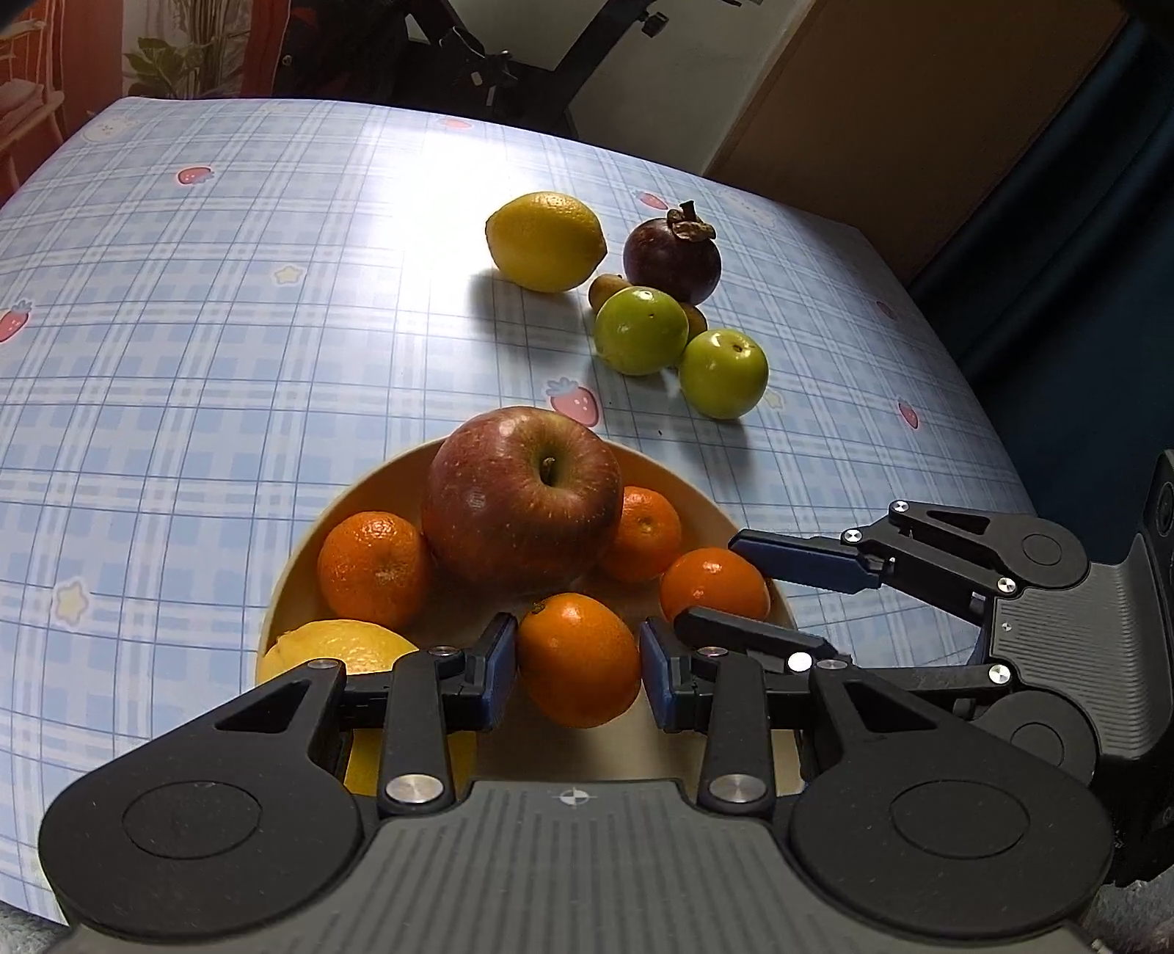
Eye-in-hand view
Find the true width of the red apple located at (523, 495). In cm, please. Close to 6 cm.
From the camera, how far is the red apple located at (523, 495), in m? I'd estimate 0.15 m.
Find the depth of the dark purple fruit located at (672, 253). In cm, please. Its depth is about 28 cm.
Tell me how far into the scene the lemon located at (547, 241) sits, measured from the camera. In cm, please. Roughly 25 cm from the viewpoint.
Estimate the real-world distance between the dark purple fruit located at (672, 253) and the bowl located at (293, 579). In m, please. About 0.25 m.
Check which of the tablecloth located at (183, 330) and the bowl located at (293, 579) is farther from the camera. The farther one is the tablecloth.
